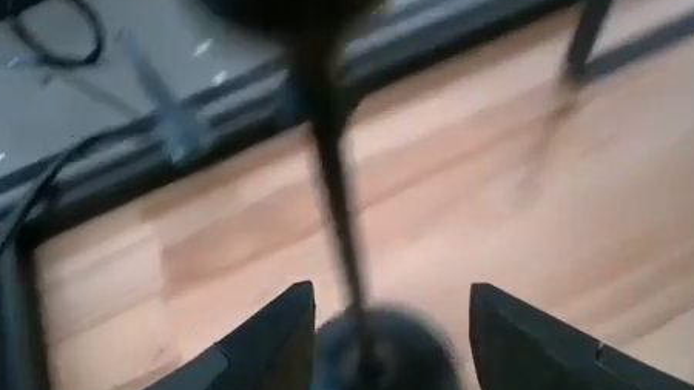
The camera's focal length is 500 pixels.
Prompt: Give me the range from the camera to pixel [683, 37].
Response: roughly 11.3 inches

Prompt: For this image, determine the depth of pixel [31, 28].
Response: roughly 71.4 inches

Prompt: Compute the depth of pixel [26, 239] in camera coordinates.
Response: roughly 10.1 inches

Prompt: What is the distance between pixel [452, 90] and pixel [31, 28], measured point to point?
Response: roughly 79.0 inches

Prompt: Which one is more in the foreground, pixel [591, 373] or pixel [554, 121]?
Response: pixel [591, 373]

Prompt: distance from pixel [683, 37] to pixel [554, 121]?
Response: roughly 3.9 inches

Prompt: Please report the distance between the lens and pixel [133, 211].
Response: roughly 10.6 inches

